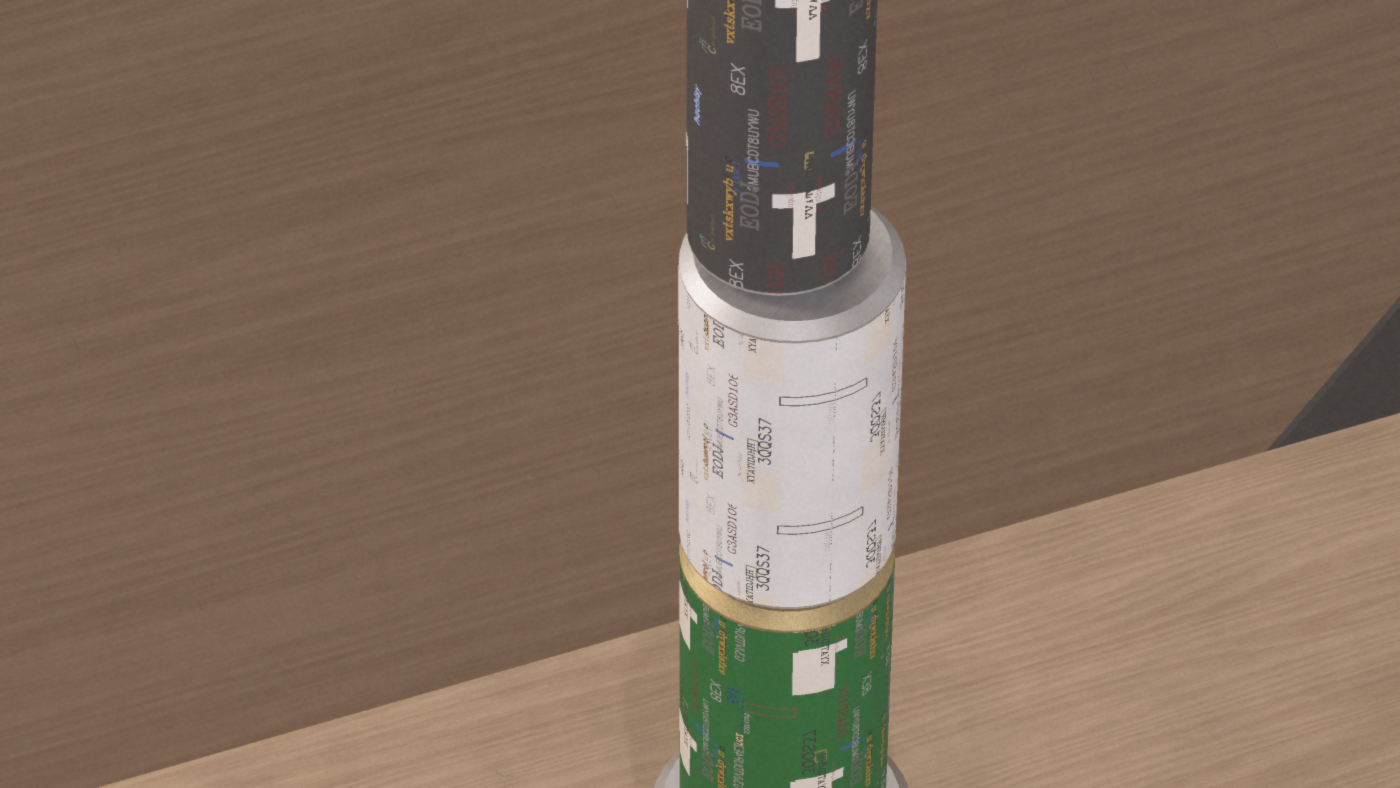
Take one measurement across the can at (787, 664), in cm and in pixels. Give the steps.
True size ≈ 6.5 cm
Opposite edges: (679, 664), (890, 664)
Size in the image = 890 − 679 = 211 px
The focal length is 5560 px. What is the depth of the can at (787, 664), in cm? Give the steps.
Depth = focal length × true size ÷ size in the image = 5560 × 6.5 ÷ 211 = 171.3 cm
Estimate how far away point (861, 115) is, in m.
1.56
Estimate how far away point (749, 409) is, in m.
1.62
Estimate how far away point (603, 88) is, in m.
3.36
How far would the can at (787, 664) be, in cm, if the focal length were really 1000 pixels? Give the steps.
Depth = focal length × true size ÷ size in the image = 1000 × 6.5 ÷ 211 = 30.8 cm
